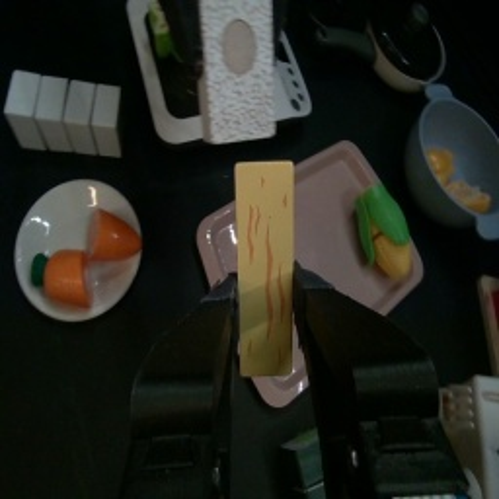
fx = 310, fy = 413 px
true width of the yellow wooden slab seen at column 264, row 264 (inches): 1
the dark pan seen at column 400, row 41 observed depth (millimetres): 446
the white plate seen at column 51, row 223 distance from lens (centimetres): 28
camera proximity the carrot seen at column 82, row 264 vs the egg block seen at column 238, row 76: egg block
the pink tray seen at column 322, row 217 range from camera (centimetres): 37
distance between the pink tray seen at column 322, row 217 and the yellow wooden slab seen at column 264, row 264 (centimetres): 25
